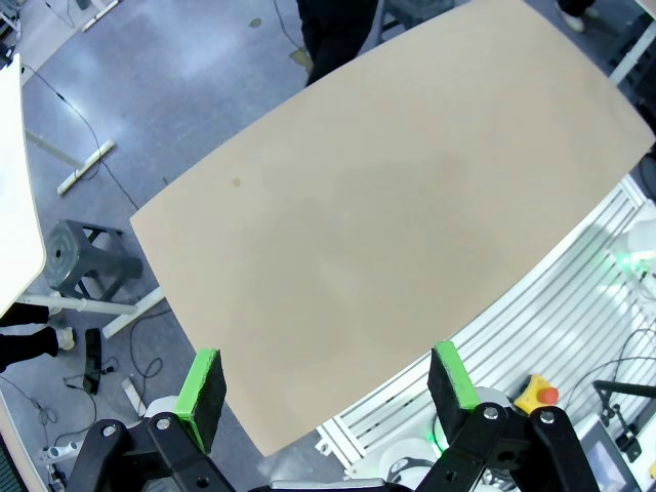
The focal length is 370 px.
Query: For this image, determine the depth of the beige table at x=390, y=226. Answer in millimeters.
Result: The z-distance from the camera to the beige table at x=390, y=226 is 698 millimeters.
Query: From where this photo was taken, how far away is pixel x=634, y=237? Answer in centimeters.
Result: Seen from the camera, pixel x=634, y=237 lies at a depth of 70.7 centimeters.
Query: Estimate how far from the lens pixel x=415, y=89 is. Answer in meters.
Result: Pixel x=415, y=89 is at a depth of 0.750 meters.
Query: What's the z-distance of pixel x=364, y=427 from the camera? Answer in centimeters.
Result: From where the picture was taken, pixel x=364, y=427 is about 76.1 centimeters away.
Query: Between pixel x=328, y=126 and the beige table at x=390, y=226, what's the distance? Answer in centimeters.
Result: The actual distance between pixel x=328, y=126 and the beige table at x=390, y=226 is close to 25.2 centimeters.
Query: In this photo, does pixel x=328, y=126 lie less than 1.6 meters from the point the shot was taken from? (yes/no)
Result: yes
